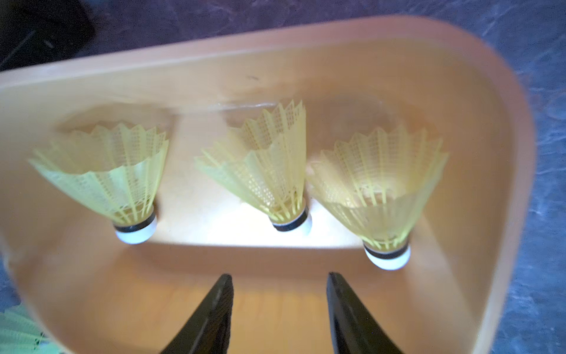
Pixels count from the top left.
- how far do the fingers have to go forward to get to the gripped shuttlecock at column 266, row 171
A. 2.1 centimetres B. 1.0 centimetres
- A.
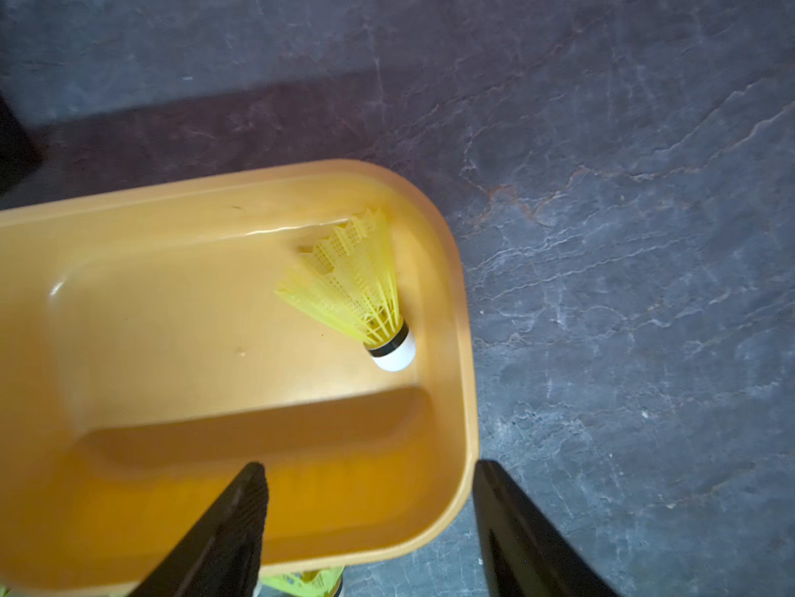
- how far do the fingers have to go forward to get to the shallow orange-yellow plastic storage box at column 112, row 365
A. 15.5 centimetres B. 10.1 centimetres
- B.
